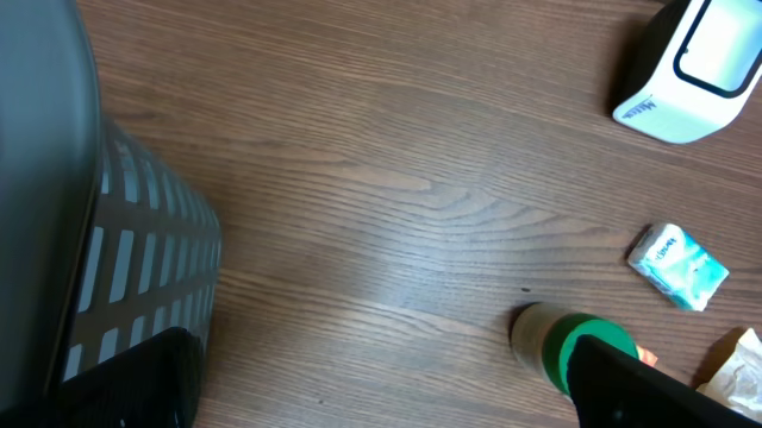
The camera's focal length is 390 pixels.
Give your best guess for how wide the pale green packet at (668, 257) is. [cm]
5.7 cm.
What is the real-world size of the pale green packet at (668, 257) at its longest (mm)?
80 mm.
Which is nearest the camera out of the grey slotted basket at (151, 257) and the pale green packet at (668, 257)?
The grey slotted basket.
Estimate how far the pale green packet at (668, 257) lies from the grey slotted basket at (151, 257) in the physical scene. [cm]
42.0 cm.
